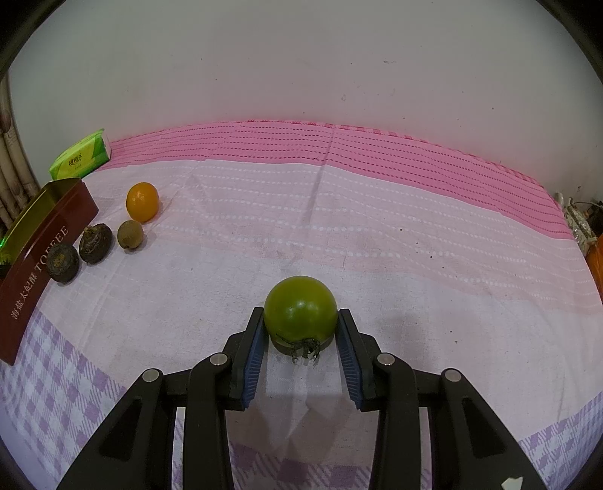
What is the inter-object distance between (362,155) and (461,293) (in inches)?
7.68

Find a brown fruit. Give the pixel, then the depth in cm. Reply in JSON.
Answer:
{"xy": [130, 235], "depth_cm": 14.7}

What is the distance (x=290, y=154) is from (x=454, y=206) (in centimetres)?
19.0

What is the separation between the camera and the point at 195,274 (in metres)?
0.14

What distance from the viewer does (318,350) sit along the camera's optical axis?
9.9cm

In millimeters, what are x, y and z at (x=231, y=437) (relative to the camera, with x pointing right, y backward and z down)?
(-32, -82, 87)

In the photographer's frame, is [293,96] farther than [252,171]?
Yes

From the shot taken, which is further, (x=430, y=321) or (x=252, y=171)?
(x=252, y=171)

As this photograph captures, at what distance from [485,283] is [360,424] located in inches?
5.35

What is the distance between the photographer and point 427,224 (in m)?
0.18

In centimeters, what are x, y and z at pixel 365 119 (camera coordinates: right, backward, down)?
(10.3, -30.9, -21.2)

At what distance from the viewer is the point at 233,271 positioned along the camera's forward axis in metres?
0.15

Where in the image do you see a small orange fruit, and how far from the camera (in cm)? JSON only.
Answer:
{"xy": [142, 201], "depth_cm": 16.6}

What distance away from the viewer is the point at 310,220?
177 millimetres

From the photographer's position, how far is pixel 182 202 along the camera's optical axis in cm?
19.7

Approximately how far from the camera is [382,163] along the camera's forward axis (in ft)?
0.80

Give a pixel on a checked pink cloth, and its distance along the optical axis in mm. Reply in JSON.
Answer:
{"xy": [377, 211], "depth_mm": 185}

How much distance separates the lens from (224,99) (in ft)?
1.04

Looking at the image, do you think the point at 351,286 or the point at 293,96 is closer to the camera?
the point at 351,286

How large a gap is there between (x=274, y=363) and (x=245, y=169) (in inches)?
7.75
